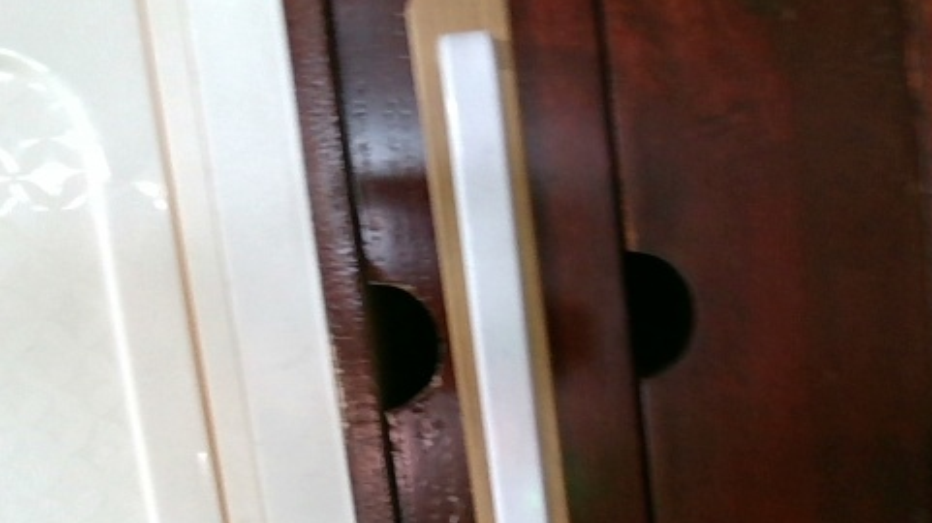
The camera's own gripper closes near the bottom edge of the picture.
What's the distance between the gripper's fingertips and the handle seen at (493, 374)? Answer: 4.8 centimetres
